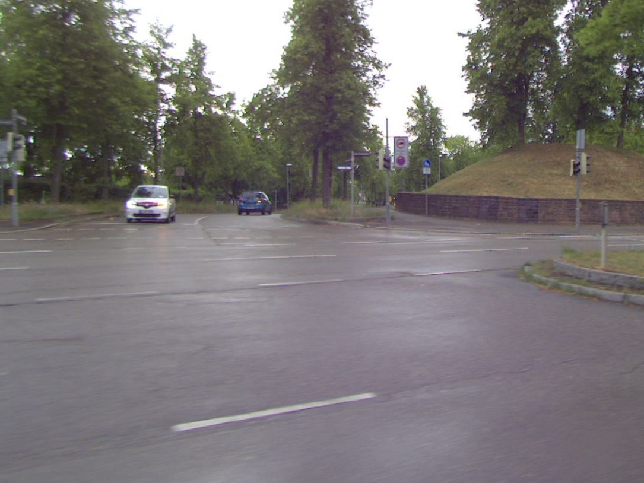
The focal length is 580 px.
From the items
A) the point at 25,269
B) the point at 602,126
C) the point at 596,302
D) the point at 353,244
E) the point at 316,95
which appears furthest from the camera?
the point at 602,126

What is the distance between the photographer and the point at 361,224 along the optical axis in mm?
24002

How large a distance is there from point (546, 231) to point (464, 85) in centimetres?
2039

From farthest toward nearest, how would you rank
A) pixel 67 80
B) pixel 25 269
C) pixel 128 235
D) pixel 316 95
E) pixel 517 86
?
pixel 517 86 → pixel 316 95 → pixel 67 80 → pixel 128 235 → pixel 25 269

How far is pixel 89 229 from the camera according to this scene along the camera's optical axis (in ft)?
59.7

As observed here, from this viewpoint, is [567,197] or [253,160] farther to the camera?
[253,160]

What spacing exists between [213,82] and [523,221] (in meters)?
29.1

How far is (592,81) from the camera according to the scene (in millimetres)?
33221

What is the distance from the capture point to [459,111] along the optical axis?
38520 millimetres

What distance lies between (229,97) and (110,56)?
29.1 m

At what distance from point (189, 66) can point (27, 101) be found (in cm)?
2484

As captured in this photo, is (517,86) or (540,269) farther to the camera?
(517,86)

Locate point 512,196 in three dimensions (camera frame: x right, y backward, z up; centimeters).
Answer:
(913, -2715, 209)

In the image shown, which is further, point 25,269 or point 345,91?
point 345,91

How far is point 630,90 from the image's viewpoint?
35844 millimetres

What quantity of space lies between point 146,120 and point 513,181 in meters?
24.7

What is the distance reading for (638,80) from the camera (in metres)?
36.7

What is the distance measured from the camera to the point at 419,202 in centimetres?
3076

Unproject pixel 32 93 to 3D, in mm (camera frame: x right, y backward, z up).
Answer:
(-10873, -22993, 5440)

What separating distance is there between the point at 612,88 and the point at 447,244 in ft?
81.5

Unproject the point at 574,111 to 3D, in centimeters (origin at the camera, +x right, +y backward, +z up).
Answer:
(1638, -3605, 807)

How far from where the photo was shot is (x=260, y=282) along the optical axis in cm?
887

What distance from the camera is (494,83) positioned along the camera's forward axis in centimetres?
3668
